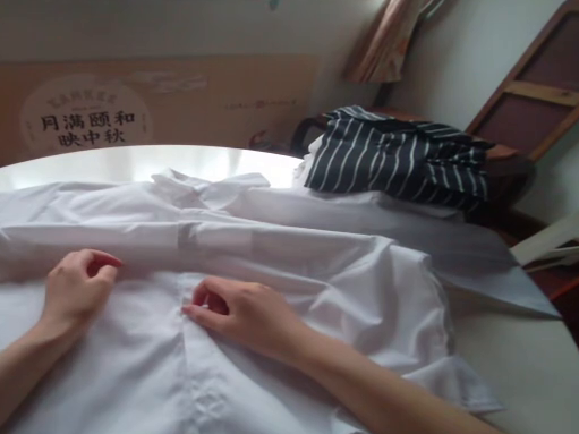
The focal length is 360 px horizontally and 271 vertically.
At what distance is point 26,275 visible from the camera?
31.3cm

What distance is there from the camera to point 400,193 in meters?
0.442

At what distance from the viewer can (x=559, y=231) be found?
4.258ft

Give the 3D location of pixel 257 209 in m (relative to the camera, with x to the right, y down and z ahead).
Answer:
(-0.044, -0.013, 0.476)

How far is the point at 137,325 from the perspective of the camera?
0.295 metres

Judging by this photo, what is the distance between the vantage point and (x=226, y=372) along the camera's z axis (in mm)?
246

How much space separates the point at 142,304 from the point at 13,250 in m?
0.165

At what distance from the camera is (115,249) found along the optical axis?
0.354 meters

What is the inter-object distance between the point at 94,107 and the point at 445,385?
1591mm

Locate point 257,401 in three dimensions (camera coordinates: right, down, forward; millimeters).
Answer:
(-20, 166, 232)

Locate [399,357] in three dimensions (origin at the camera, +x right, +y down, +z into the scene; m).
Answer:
(0.087, 0.154, 0.318)

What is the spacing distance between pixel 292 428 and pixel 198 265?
211 mm

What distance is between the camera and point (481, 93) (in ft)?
5.942

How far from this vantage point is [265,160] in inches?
72.49

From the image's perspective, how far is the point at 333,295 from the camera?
0.344m
